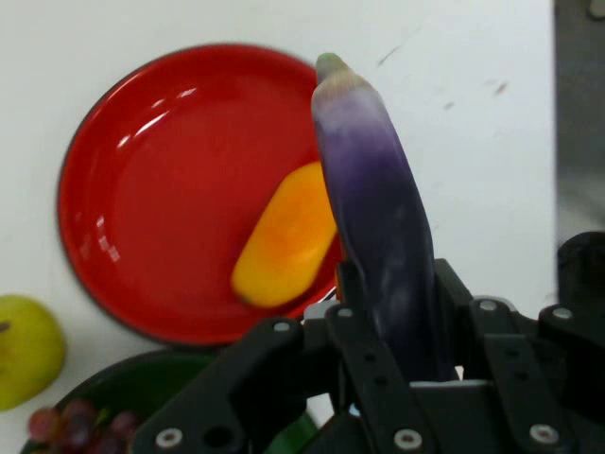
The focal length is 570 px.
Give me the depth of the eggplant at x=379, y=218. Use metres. about 0.175 metres
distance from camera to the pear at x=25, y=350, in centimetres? about 39.9 centimetres
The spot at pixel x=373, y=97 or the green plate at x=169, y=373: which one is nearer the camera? the spot at pixel x=373, y=97
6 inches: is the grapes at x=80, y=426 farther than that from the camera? yes
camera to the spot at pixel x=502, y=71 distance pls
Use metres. about 0.502 metres
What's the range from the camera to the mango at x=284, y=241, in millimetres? about 398 millimetres
